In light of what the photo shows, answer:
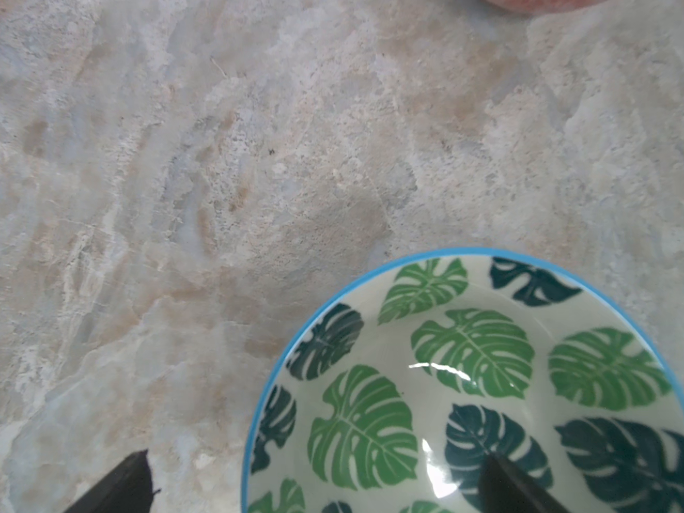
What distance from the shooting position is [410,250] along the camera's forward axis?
0.155 metres

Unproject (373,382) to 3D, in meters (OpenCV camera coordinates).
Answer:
(0.012, 0.046, 0.134)

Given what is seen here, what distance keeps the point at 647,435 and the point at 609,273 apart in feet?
0.242

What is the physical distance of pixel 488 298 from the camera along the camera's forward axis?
0.372 feet

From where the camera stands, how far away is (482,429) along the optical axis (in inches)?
5.44

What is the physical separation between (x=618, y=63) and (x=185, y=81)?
196 mm

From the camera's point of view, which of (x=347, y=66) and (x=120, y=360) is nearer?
(x=120, y=360)

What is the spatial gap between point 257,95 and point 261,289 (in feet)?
0.273

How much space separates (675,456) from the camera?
99 mm

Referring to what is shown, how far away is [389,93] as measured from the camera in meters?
0.163

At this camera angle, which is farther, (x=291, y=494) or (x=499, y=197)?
(x=499, y=197)

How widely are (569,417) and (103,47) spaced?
0.788 feet

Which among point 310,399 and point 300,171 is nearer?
point 310,399

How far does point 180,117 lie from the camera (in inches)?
6.18

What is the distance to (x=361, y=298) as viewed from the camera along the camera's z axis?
9.9cm

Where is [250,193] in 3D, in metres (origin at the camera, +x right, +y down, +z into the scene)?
(-0.042, -0.026, 0.154)

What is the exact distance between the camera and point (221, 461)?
0.456 feet

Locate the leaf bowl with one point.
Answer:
(480, 372)
